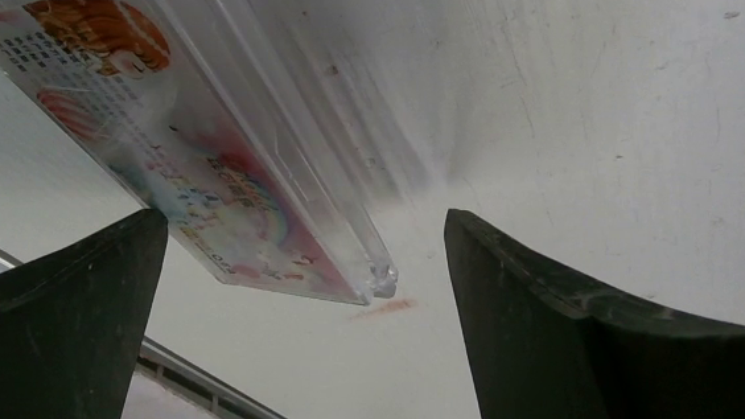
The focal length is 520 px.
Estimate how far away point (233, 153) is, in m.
0.113
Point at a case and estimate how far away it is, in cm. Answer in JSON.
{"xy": [118, 21], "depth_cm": 8.9}
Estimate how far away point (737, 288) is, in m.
0.206
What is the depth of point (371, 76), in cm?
13.0
